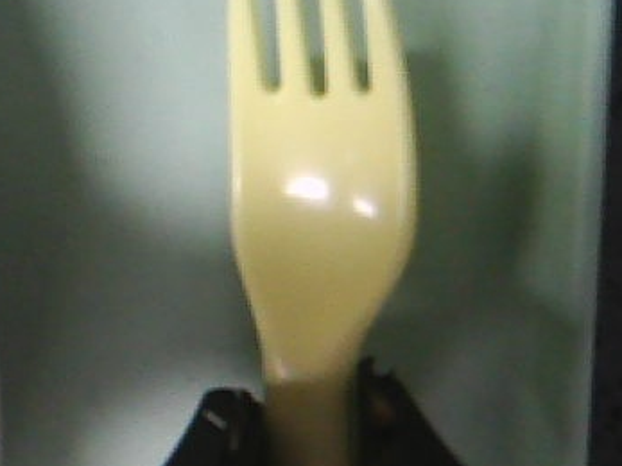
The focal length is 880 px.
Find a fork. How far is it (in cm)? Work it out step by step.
Pixel: (321, 158)
Edges: (243, 279), (399, 276)
Apparent span = sqrt((399 - 243)**2 + (279 - 276)**2) = 156 px
Physical span ~ 1.9 cm
Depth = focal length * physical span / apparent span = 880 * 1.9 / 156 = 10.7 cm
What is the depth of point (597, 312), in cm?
12.5
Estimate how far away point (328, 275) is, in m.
0.107
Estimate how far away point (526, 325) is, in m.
0.125
